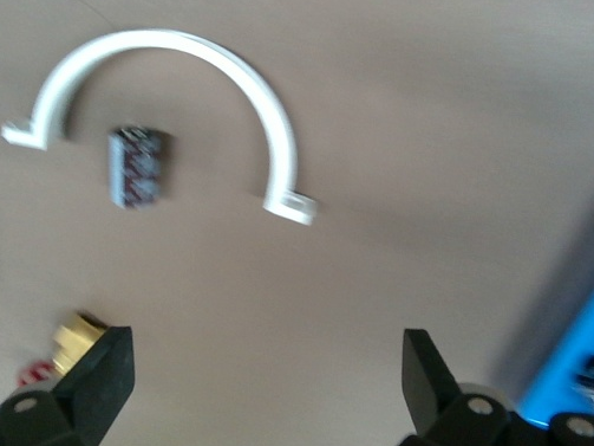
Q1. Would cropping away the left half of the photo leave the white curved clip in it?
A: yes B: no
A1. B

Q2. Would the claim 'the white curved clip sits to the left of the dark cylindrical capacitor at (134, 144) from the camera's view' be accurate?
A: no B: yes
A2. B

Q3. On a centred gripper, which side is a bumper pad against the dark cylindrical capacitor least needed, left or right?
A: right B: left
A3. A

